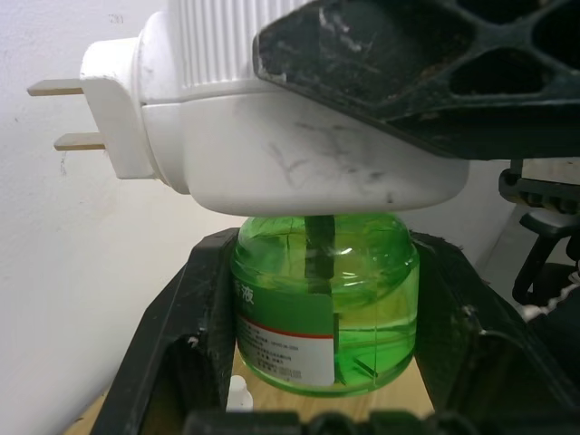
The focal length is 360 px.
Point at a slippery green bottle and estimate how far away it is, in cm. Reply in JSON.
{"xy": [327, 285], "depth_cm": 6.4}
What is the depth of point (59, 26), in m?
0.19
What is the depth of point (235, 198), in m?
0.06
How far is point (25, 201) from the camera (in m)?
0.19
